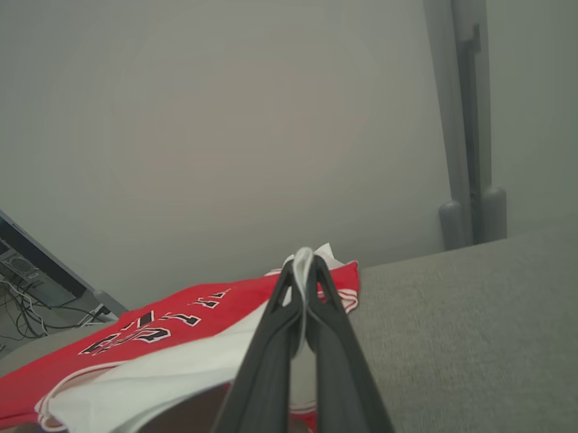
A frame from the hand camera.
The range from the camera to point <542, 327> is 19.5 centimetres.
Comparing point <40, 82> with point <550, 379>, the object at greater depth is point <40, 82>.
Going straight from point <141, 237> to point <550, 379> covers 71.3 centimetres.
